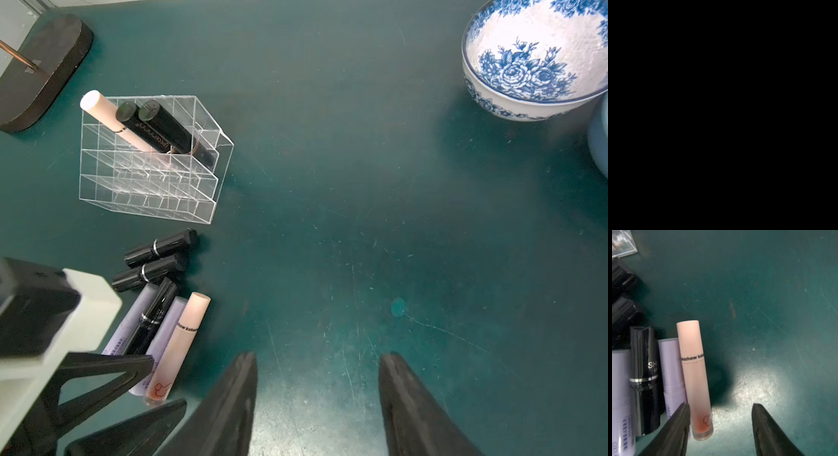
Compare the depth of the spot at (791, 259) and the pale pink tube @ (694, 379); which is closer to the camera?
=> pale pink tube @ (694, 379)
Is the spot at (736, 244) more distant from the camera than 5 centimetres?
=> Yes
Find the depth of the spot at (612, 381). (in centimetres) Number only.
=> 9.5
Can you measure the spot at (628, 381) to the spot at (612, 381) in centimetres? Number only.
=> 1.0
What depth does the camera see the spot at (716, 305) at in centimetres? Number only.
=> 11.8
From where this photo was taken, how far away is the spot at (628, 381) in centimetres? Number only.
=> 9.8
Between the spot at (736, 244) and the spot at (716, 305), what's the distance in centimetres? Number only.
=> 5.7
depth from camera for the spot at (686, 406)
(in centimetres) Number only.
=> 9.3
